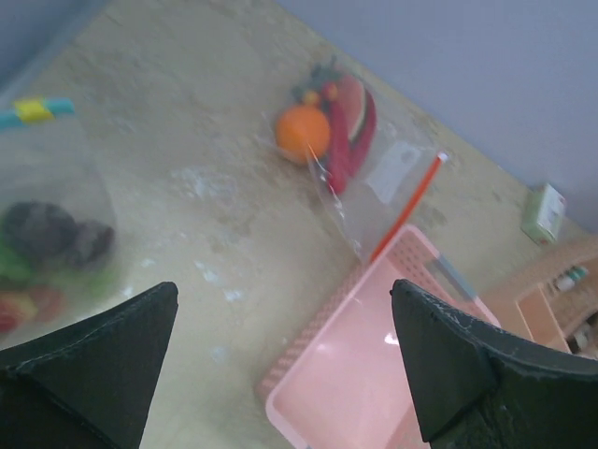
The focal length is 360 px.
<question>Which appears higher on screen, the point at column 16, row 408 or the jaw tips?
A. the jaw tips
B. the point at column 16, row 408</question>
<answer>A.</answer>
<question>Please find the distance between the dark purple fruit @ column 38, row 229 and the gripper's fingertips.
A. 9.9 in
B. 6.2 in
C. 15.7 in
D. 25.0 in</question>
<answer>A.</answer>
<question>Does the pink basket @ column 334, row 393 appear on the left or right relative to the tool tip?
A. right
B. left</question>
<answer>A.</answer>
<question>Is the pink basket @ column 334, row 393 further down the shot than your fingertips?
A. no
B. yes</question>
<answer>B.</answer>
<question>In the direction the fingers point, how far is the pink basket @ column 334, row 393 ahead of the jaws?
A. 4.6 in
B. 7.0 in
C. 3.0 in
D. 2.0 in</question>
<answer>C.</answer>
